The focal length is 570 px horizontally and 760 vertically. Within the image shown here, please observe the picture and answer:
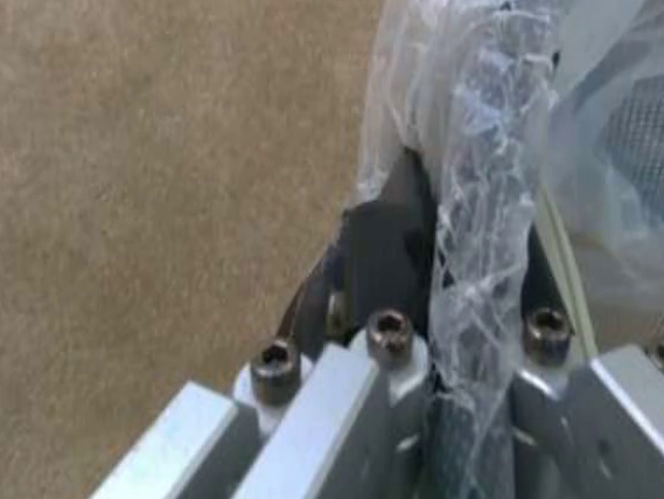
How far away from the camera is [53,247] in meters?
0.44

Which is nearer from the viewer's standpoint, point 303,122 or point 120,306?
point 120,306

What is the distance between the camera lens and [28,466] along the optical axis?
39.3 cm

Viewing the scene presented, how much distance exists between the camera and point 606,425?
8.0 cm

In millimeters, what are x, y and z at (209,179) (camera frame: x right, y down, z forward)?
(-98, -44, 476)

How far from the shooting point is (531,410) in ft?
0.31

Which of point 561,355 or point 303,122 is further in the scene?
point 303,122

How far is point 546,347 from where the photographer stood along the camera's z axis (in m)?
0.10

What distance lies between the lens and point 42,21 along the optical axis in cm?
48.9

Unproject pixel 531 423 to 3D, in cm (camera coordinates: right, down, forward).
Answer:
(3.4, 2.2, 9.6)

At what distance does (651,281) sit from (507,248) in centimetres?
16.5

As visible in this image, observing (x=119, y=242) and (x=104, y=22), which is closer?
(x=119, y=242)

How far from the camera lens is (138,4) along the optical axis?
512 millimetres

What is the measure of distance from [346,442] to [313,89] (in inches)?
18.13

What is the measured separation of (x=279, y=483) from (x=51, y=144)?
446mm

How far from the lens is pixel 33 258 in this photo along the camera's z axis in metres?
0.43

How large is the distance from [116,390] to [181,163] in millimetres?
143

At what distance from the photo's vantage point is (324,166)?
1.639 ft

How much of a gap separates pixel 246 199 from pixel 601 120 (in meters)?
0.32

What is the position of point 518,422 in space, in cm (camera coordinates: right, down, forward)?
(3.3, 2.2, 9.8)

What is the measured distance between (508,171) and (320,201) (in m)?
0.39

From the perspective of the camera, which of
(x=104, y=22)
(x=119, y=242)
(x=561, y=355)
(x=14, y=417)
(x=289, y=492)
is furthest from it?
(x=104, y=22)

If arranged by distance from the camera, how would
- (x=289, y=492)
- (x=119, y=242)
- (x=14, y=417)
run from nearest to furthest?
(x=289, y=492) → (x=14, y=417) → (x=119, y=242)
